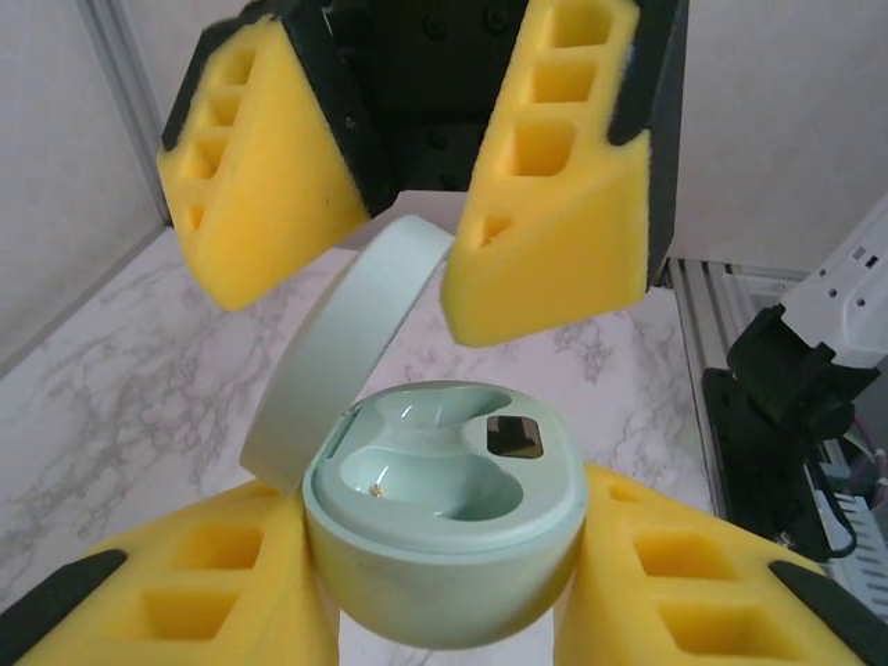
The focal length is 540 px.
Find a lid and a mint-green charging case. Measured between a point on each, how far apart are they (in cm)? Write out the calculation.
Lid: pixel (330, 357), depth ≈ 6.3 cm
Mint-green charging case: pixel (446, 493), depth ≈ 7.2 cm
Offset in the image plane ≈ 2.3 cm
Depth offset = 7.2 - 6.3 = 0.9 cm
Straight-line distance = √(offset in the image plane² + depth offset²) = √(2.3² + 0.9²) = 2.5 cm
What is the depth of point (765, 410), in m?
0.407
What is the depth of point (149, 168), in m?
0.766
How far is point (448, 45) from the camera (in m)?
0.133
